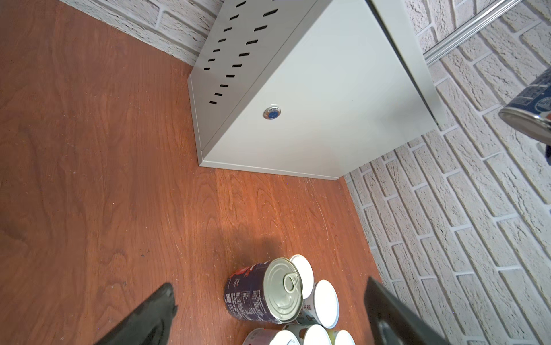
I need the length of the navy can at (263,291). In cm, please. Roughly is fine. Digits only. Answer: 12
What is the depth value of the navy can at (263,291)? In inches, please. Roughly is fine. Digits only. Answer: 10
